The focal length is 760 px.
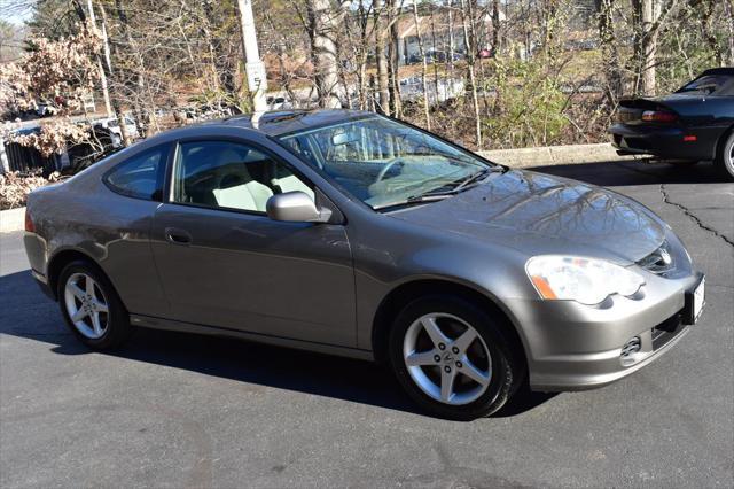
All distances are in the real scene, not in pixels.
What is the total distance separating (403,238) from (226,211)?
122 centimetres

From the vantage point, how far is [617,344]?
3.53 meters

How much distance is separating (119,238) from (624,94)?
10.4m

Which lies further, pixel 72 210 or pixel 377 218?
pixel 72 210

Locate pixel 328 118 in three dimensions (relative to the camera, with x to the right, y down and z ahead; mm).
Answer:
(-252, -825, 5020)

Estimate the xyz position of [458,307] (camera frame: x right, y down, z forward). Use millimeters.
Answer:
(442, 303, 3701)

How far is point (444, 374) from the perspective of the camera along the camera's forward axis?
3.87 meters

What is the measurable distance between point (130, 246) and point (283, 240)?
1.27m

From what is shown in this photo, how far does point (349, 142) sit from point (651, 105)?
19.5 ft

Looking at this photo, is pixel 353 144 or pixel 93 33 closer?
pixel 353 144

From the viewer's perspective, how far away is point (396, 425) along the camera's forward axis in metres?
3.93

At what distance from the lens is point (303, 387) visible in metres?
4.52

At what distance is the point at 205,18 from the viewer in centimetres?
1354

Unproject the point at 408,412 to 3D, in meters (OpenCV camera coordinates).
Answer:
(0.22, 0.89, 4.05)

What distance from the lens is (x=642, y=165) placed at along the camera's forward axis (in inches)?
437

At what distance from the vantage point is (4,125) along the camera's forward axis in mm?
13461

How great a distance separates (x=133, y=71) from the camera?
45.1ft

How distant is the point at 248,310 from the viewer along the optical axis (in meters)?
4.48

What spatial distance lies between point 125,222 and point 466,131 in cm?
916

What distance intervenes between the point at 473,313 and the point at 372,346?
664 millimetres

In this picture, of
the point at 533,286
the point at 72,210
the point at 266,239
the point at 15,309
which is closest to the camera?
the point at 533,286

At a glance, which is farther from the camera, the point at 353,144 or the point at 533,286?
the point at 353,144

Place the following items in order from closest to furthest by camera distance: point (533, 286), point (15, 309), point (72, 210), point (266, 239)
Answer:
point (533, 286) < point (266, 239) < point (72, 210) < point (15, 309)
